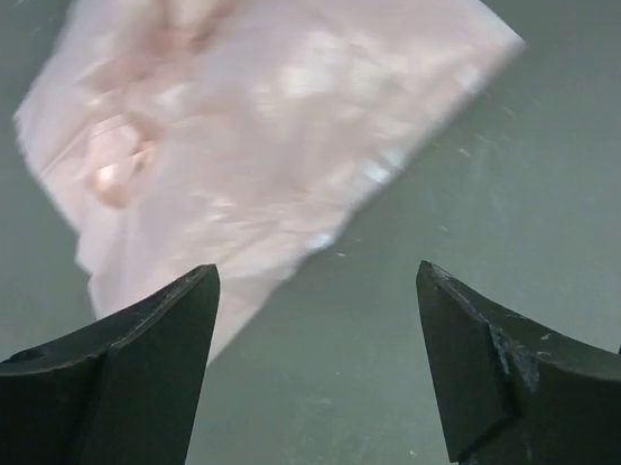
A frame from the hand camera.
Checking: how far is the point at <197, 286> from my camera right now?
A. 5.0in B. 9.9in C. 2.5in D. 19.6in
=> A
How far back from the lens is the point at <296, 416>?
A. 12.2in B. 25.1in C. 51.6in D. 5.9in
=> A
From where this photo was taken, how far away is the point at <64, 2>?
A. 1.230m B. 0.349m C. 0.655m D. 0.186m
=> B
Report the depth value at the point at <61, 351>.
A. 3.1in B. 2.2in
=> A
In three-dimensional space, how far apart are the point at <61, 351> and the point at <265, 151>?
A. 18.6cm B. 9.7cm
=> A
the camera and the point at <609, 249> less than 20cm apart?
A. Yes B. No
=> B
